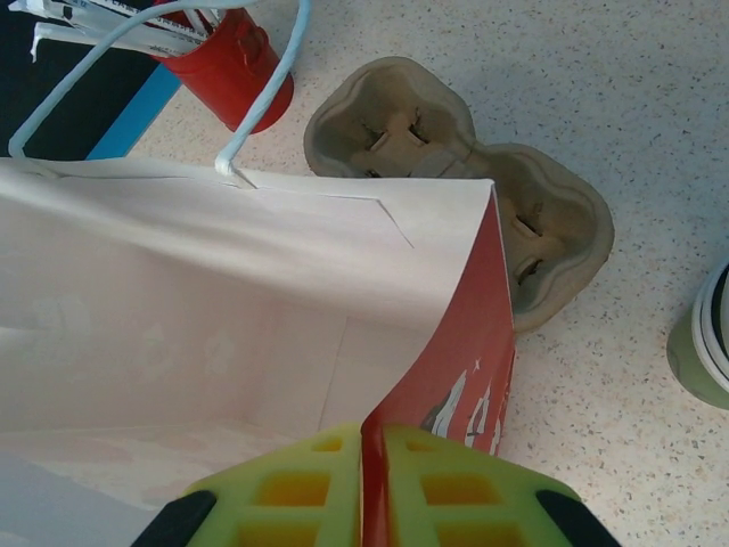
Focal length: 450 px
Locate the red cup relative to the gripper fingertips. Express the answer as x, y, z in centimetres on the camera axes x right, y down, z forward.
Answer:
(-12.0, -22.2, 30.2)
